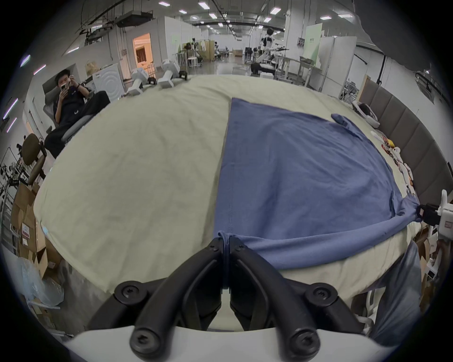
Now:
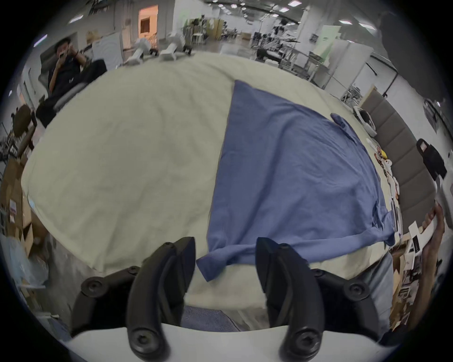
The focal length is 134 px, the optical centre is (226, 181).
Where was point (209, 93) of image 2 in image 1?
[207, 116]
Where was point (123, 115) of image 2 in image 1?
[128, 146]
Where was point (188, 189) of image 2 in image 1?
[194, 214]
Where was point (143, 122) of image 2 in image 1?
[147, 152]
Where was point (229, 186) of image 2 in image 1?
[235, 206]
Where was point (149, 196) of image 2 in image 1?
[157, 223]
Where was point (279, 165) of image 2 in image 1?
[284, 177]
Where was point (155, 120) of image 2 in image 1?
[158, 148]
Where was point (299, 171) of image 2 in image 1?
[306, 180]
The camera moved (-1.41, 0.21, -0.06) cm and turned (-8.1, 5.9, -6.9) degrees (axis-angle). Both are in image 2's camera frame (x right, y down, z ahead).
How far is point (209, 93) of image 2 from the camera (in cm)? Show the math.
Match in image 1: (207, 116)
Lens distortion: too large to triangulate
Depth ≈ 29.2 cm
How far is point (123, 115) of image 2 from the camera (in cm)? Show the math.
Match in image 1: (128, 146)
Lens distortion: too large to triangulate
Depth ≈ 22.0 cm
